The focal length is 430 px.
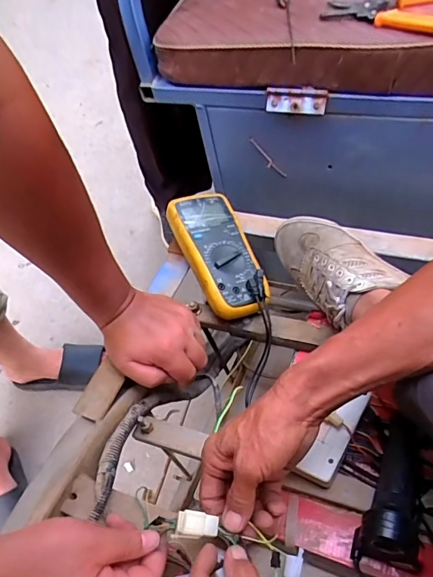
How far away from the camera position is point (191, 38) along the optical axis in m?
0.573

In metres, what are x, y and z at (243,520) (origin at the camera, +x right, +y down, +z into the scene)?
(0.023, 0.200, 0.335)

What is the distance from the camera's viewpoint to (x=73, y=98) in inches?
67.36

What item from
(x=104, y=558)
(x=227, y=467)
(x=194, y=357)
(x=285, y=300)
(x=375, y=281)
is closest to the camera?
(x=104, y=558)

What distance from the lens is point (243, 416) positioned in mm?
349

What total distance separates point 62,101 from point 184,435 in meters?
1.541

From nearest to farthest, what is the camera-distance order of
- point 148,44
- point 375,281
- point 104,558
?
point 104,558
point 375,281
point 148,44

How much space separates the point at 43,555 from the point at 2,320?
67.6 centimetres

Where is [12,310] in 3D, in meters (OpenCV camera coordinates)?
(-0.514, 0.073, 1.147)

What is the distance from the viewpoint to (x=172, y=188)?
1.147 m

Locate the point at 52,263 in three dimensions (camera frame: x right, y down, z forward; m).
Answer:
(-0.153, -0.017, 0.432)

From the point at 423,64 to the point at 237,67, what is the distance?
20.8 centimetres

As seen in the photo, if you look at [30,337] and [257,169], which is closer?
[257,169]

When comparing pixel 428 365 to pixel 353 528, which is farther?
pixel 353 528

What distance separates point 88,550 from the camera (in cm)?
29.4

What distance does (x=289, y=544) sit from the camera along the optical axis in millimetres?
379

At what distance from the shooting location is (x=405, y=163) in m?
0.548

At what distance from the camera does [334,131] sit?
0.558 m

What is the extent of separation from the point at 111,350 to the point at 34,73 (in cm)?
170.4

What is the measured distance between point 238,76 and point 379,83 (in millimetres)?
165

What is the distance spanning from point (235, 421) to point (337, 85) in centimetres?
39.5

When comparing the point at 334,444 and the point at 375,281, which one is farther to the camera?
the point at 375,281

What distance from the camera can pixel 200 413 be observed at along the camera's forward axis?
933 millimetres
